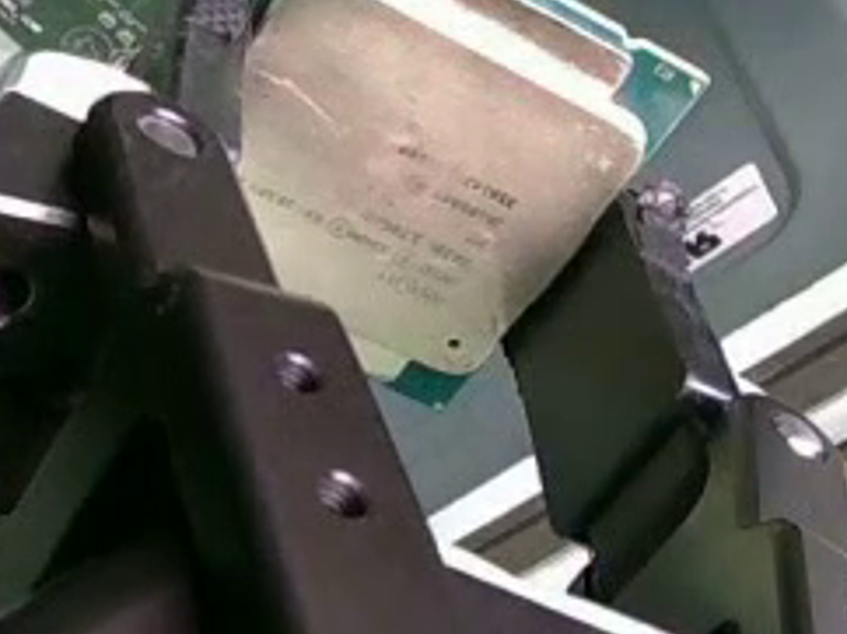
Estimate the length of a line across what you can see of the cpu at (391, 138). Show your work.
Real size ≈ 4.2 cm
Edges: (245, 53), (574, 245)
Size in the image = sqrt((574 - 245)^2 + (245 - 53)^2) = 381 px
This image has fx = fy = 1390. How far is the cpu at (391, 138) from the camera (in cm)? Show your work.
Distance = focal length * real size / size in the image = 1390 * 4.2 / 381 = 15.3 cm
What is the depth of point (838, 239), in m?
0.21
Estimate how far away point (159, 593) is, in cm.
7.6
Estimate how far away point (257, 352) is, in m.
0.09
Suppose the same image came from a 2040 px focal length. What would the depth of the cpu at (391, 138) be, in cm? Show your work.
Distance = focal length * real size / size in the image = 2040 * 4.2 / 381 = 22.5 cm
